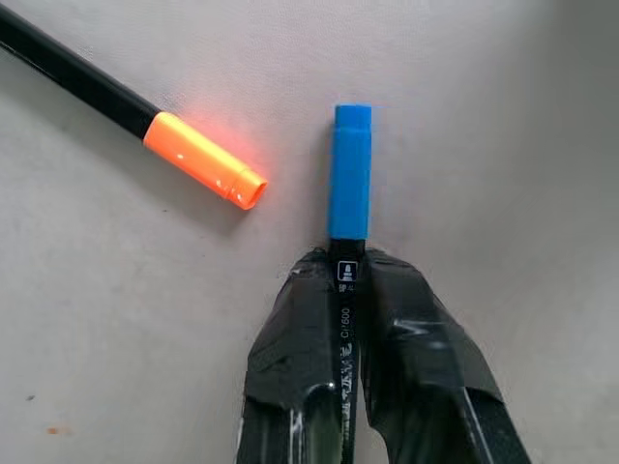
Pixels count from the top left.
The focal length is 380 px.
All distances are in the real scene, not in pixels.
The spot at pixel x=499, y=180 and the spot at pixel x=127, y=441 are 0.12 m apart.
The picture puts the spot at pixel x=502, y=19 at a depth of 0.09 m.
The spot at pixel x=499, y=180 appears at a camera distance of 0.09 m.
The z-distance from the camera to the spot at pixel x=127, y=441 is 0.11 m.
The range from the camera to the spot at pixel x=122, y=58 is 0.09 m.
The 3D distance between the spot at pixel x=122, y=58 and the spot at pixel x=502, y=19 comes to 0.09 m.
In this image, the depth of the spot at pixel x=339, y=300 is roughly 0.10 m.
